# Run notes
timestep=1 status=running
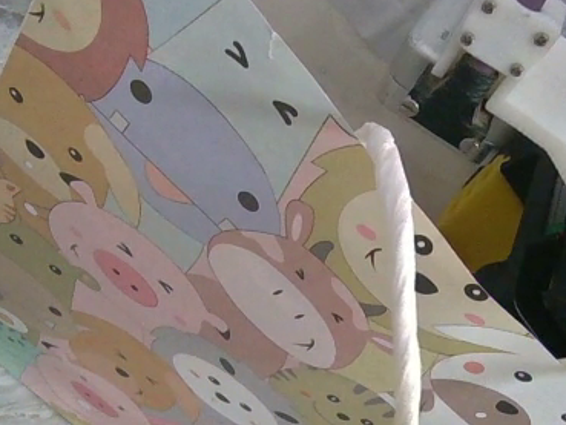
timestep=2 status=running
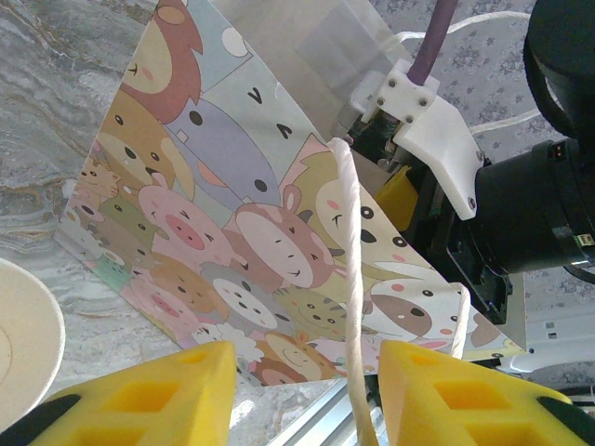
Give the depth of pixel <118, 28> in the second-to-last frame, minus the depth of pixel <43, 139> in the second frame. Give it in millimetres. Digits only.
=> -174
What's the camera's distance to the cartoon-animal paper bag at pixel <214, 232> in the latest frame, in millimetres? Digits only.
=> 193
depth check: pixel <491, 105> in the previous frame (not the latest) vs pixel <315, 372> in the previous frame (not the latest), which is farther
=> pixel <315, 372> in the previous frame (not the latest)
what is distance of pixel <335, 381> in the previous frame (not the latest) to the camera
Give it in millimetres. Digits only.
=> 188
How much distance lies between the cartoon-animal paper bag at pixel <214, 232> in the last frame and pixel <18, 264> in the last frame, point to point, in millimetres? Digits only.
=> 192
